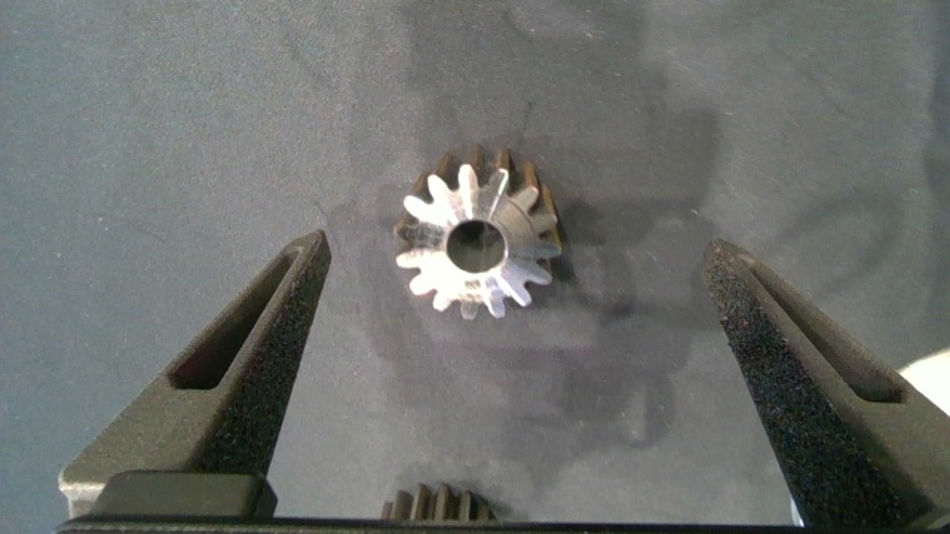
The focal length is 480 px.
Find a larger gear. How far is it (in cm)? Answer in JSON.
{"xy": [477, 251], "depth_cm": 12.8}
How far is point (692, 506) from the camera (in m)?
0.196
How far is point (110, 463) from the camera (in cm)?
6.4
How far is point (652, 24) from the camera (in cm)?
12.1
